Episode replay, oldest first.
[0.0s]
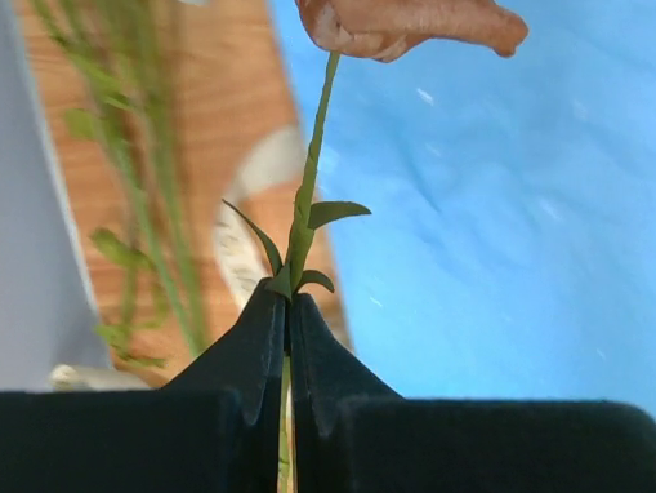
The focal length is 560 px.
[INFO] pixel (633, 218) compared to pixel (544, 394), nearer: Pixel (633, 218)
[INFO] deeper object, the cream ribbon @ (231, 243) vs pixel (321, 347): The cream ribbon @ (231, 243)
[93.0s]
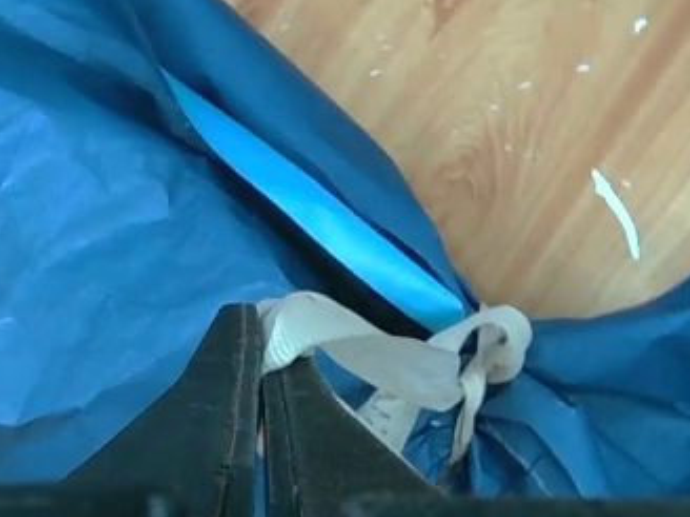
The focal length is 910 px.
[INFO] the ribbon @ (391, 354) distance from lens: 7.2 in
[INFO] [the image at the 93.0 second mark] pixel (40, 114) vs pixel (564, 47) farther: Pixel (564, 47)
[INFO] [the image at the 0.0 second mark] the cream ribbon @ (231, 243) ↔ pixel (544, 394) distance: 7.2 in
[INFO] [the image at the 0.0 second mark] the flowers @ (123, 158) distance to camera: 11.1 in
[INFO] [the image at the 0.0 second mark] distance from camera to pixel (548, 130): 10.1 in
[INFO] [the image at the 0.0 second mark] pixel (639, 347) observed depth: 11.2 in
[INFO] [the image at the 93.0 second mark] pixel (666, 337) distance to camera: 9.4 in
